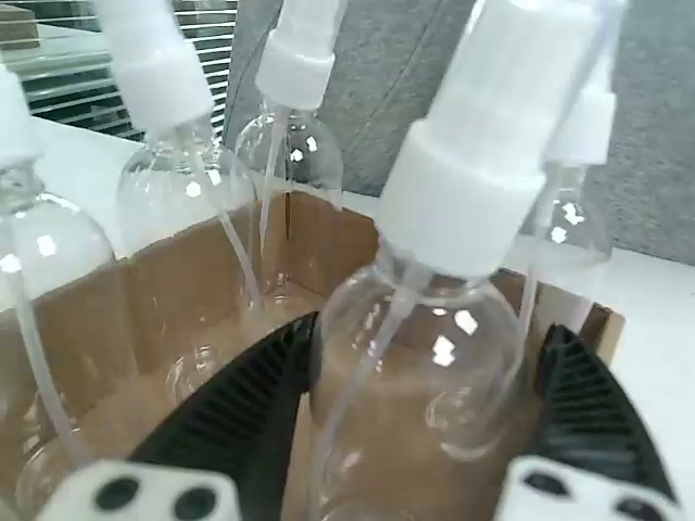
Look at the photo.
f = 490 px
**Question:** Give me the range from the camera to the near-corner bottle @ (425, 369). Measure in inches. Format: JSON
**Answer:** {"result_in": 4.1}

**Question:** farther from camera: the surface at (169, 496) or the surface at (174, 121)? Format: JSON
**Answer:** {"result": "surface at (174, 121)"}

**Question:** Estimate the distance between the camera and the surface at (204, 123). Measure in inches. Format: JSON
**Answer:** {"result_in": 6.3}

